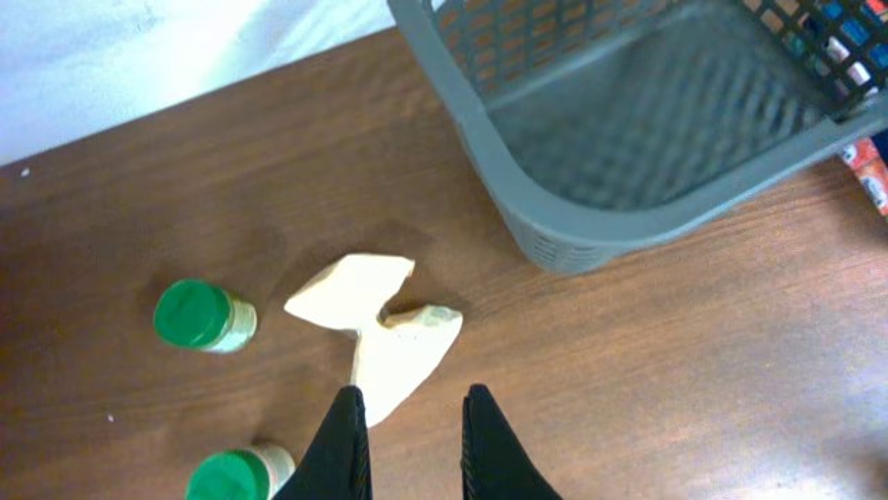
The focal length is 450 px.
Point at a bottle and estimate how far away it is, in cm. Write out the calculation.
Pixel: (204, 320)
Opposite edges: (158, 301), (250, 337)
Span in pixels = √((250 - 158)² + (337 - 301)²) = 99 px
Real span ≈ 9.7 cm
Distance from the camera = focal length × real span / span in pixels = 450 × 9.7 / 99 = 44.1 cm
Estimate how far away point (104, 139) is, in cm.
62.9
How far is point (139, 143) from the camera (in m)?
0.62
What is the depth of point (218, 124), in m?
0.61
